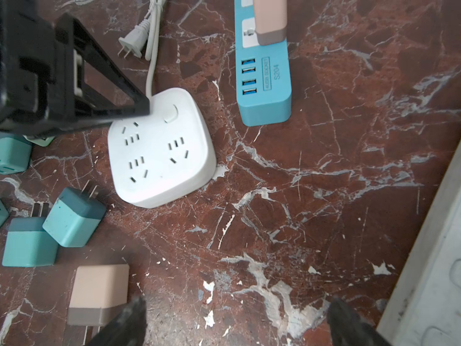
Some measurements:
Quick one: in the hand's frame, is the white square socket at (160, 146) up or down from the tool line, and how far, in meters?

0.031m up.

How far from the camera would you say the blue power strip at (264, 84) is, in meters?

Roughly 0.189m.

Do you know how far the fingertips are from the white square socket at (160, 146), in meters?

Roughly 0.150m.

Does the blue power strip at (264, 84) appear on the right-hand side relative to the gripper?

Yep.

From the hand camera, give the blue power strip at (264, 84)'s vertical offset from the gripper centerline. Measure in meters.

0.080m up.

